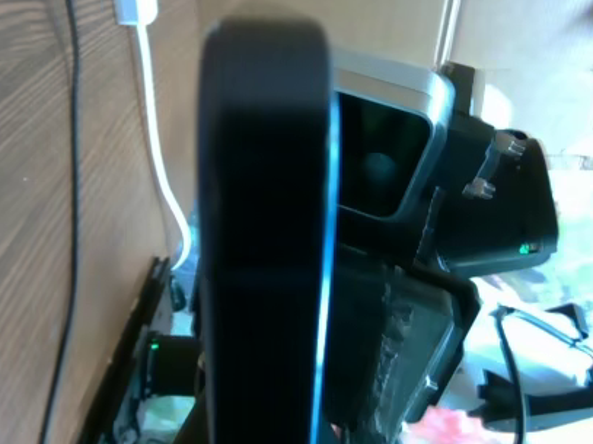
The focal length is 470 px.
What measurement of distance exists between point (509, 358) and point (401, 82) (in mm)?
323

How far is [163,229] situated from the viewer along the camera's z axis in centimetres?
63.2

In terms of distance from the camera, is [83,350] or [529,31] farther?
[529,31]

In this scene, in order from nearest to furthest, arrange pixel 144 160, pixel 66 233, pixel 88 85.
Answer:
pixel 66 233
pixel 88 85
pixel 144 160

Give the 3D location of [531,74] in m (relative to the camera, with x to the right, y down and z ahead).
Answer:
(0.427, -0.269, 0.896)

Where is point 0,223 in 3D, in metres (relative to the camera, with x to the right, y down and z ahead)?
(-0.179, 0.001, 0.273)

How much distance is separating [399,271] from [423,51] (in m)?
0.794

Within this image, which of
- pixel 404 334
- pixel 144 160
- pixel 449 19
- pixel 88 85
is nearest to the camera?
pixel 404 334

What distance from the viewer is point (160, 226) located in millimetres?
616

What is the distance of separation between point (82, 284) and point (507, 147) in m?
0.334

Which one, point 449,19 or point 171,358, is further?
point 449,19

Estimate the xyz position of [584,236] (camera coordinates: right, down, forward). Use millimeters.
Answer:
(641, 33, 1093)

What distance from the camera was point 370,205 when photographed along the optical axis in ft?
0.481

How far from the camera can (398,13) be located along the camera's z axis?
83.2 cm

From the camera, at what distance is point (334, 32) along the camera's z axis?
2.763 feet

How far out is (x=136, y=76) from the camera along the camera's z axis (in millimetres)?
505

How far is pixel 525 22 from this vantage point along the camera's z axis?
849 mm

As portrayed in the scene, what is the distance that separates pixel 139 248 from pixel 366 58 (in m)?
0.452

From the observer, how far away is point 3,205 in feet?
0.907

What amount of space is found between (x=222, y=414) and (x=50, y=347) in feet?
1.108

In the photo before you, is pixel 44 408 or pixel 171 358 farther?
pixel 171 358

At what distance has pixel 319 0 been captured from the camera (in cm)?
81.6

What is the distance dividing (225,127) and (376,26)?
87.6 cm
